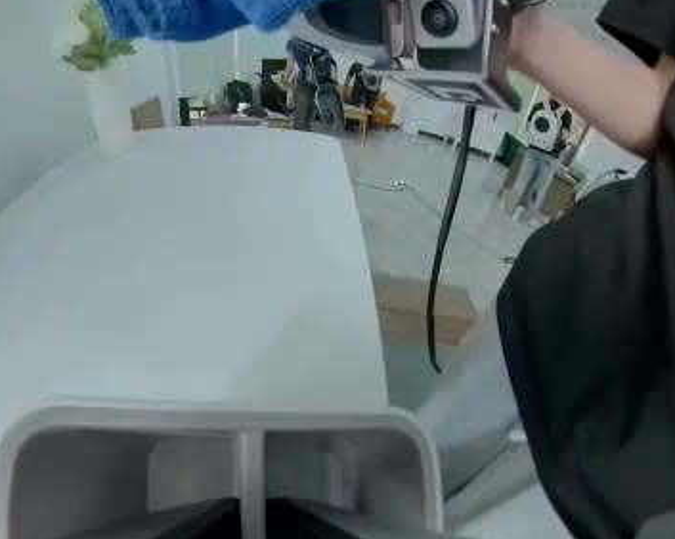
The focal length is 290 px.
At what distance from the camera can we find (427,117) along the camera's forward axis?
4489 millimetres

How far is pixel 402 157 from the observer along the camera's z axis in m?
3.553

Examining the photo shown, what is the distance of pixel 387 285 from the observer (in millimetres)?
1548

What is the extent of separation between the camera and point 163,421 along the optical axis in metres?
0.068

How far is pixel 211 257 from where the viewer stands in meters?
0.304

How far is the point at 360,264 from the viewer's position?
354 millimetres

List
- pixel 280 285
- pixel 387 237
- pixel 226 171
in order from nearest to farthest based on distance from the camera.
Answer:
pixel 280 285 → pixel 226 171 → pixel 387 237

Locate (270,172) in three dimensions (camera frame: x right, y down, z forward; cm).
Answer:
(-10.8, -17.0, 50.2)

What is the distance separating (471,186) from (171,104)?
309.2cm

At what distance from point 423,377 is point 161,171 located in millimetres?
1061

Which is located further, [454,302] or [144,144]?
[454,302]

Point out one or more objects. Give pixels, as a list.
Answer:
- pale grey open box (197,429)

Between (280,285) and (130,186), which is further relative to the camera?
(130,186)

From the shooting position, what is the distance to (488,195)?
324.7cm

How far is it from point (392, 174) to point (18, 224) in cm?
298.1

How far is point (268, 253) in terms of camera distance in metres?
0.330

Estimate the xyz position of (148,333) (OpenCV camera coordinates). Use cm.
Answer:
(-16.3, 5.0, 21.2)

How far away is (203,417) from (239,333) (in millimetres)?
170
